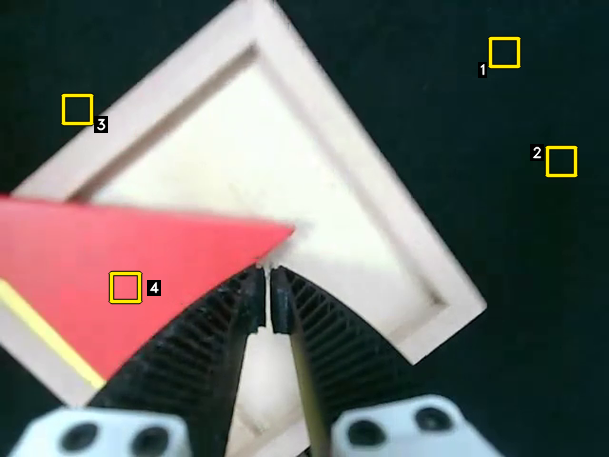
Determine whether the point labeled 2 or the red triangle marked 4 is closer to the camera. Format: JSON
{"value": "red triangle marked 4"}
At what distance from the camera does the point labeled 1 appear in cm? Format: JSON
{"value_cm": 14.0}
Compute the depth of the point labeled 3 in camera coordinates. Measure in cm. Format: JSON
{"value_cm": 12.6}
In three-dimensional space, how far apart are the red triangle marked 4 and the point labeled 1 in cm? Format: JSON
{"value_cm": 13.8}
